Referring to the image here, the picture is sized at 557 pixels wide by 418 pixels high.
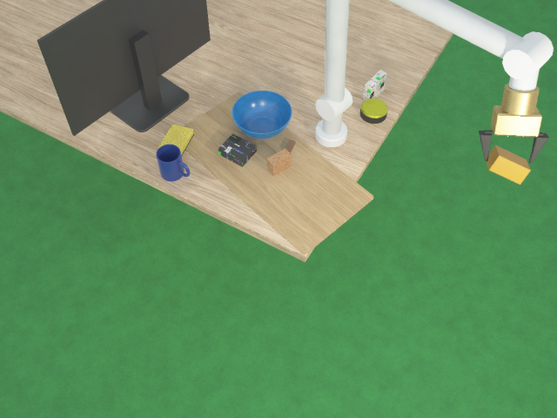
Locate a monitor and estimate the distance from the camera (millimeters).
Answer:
(124, 59), 1887 millimeters

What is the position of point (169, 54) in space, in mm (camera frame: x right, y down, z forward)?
(-342, -483, 2030)

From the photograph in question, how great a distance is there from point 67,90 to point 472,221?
176.7cm

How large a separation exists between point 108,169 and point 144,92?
1021 millimetres

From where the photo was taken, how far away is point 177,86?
6.975 ft

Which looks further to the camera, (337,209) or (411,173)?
(411,173)

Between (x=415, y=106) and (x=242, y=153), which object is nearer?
(x=242, y=153)

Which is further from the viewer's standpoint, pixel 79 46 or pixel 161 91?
pixel 161 91

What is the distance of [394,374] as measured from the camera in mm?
2379

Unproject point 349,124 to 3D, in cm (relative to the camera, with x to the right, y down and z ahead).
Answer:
(22.3, -26.4, 204.2)

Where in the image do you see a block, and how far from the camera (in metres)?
[507,165], 1.527 metres

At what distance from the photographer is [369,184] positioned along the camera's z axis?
289.6cm

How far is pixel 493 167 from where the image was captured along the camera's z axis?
5.037ft

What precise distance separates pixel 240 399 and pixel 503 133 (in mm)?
1360

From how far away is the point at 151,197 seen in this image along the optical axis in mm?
2851

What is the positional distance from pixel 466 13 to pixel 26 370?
193.9 centimetres

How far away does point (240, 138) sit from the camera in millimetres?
1967

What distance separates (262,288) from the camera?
8.488ft

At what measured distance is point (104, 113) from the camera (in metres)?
1.948
